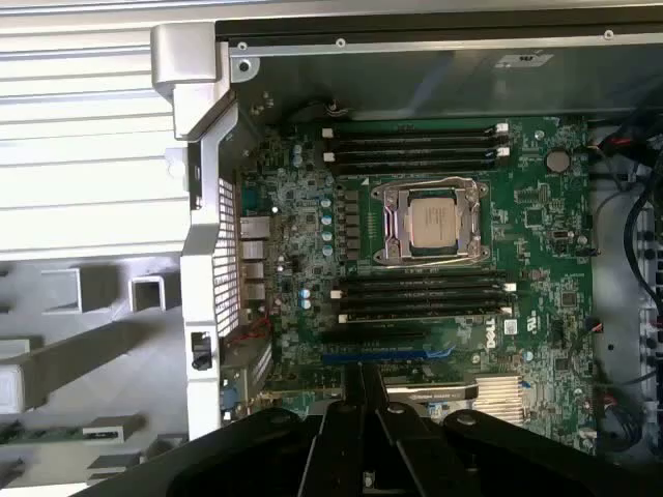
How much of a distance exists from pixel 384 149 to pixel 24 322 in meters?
0.363

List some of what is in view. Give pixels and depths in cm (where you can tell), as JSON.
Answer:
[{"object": "motherboard", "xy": [539, 260], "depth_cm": 35.7}, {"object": "CPU", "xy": [434, 220], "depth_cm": 35.0}, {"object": "grey holder", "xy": [9, 389]}, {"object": "ram", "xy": [62, 431], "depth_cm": 37.2}]

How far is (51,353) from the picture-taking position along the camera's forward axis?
10.53 inches

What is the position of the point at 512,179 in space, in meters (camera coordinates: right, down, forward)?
(0.159, -0.065, 0.356)

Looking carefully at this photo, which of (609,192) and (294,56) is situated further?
(609,192)

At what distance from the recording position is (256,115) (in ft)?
0.902

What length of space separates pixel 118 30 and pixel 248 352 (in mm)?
325

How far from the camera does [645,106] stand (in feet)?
1.086

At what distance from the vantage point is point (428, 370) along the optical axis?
0.317 meters

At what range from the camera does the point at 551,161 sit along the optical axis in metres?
0.352

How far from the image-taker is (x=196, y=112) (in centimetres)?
21.2

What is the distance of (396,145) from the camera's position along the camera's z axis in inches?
13.96

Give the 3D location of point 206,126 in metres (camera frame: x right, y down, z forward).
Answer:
(-0.068, -0.069, 0.222)

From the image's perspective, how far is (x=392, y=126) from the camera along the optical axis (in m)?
0.356

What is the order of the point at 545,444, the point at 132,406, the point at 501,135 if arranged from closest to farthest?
1. the point at 545,444
2. the point at 501,135
3. the point at 132,406

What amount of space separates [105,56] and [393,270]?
0.333 meters

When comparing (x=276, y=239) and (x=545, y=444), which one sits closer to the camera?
(x=545, y=444)

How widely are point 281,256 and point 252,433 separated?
0.849 feet
